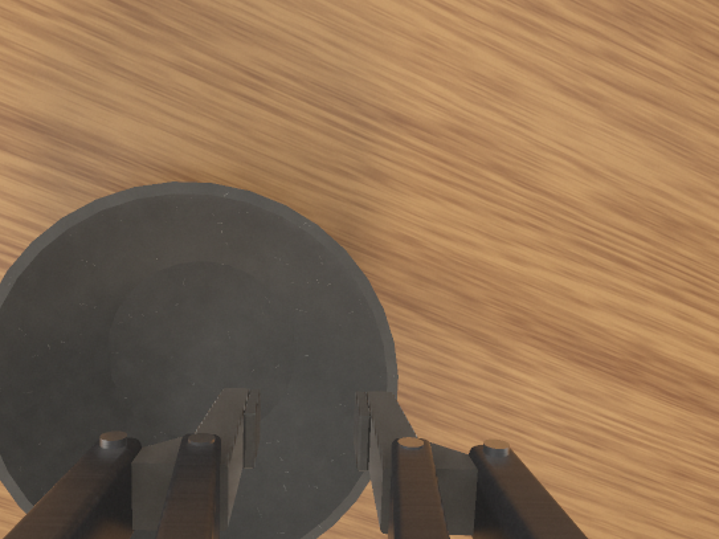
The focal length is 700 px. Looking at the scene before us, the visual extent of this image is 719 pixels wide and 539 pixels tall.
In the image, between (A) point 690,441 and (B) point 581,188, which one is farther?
(A) point 690,441

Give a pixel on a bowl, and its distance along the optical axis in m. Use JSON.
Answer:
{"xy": [179, 334], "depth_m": 0.220}

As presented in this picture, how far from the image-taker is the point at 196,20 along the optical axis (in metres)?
0.209

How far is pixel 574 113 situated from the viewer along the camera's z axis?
230mm

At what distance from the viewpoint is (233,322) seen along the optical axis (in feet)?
0.727

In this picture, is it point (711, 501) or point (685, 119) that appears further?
point (711, 501)

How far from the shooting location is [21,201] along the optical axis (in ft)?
0.690

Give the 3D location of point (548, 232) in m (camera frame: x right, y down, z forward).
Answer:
(0.063, -0.012, 0.236)

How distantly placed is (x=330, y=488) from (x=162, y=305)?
0.076 m

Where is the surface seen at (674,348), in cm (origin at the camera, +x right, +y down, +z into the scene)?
(11.0, 2.8, 24.9)

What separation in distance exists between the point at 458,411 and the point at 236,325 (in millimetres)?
82

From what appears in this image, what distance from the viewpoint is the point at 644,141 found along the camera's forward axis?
23.5 centimetres

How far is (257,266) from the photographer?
0.216 meters

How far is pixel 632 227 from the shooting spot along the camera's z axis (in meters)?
0.239

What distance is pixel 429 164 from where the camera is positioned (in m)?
0.226

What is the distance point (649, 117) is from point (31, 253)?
0.629 ft

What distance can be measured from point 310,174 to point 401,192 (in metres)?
0.030

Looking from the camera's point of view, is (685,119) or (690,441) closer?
(685,119)
